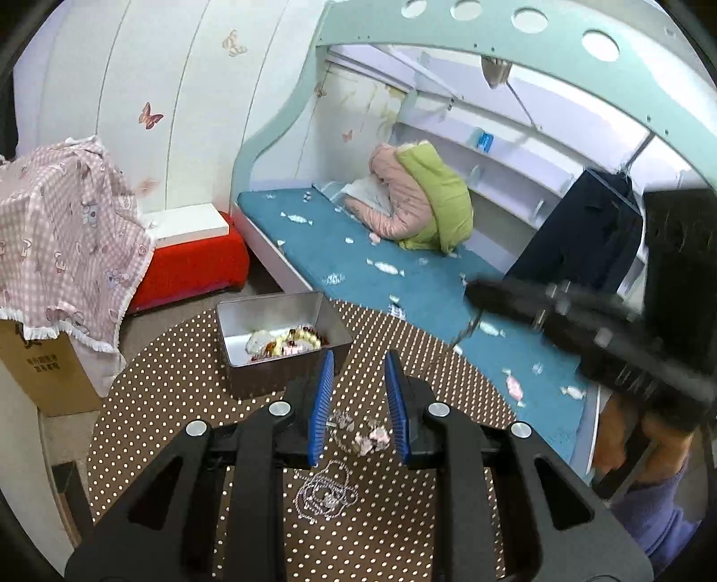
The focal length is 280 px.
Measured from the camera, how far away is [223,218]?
4.291 feet

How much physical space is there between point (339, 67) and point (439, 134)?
779mm

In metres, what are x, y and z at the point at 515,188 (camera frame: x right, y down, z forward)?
(0.937, -0.596, 1.373)

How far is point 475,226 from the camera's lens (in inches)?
64.91

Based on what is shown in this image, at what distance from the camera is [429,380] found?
0.38m

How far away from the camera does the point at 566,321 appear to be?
0.304 feet

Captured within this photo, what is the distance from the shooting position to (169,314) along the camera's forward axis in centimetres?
110.7

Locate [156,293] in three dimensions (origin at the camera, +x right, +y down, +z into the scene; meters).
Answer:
(-0.911, 0.025, 0.997)

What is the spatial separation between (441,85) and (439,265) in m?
1.12

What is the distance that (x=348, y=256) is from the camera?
1174 millimetres

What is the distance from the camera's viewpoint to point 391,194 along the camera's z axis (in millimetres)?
1379

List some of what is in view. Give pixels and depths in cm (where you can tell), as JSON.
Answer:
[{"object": "pink checked cloth", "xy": [53, 246]}, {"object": "thin silver chain", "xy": [467, 330]}, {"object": "red box", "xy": [188, 264], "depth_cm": 106.2}, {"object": "metal tin", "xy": [237, 313], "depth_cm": 31.2}, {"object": "round polka-dot table", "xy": [148, 403], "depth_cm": 21.8}]

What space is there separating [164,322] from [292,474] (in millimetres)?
1195

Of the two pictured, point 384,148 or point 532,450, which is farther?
point 384,148

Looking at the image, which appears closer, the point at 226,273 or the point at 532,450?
the point at 532,450

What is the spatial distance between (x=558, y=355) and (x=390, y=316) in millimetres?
1093

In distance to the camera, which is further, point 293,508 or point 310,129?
point 310,129

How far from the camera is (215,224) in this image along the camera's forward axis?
1.14 m
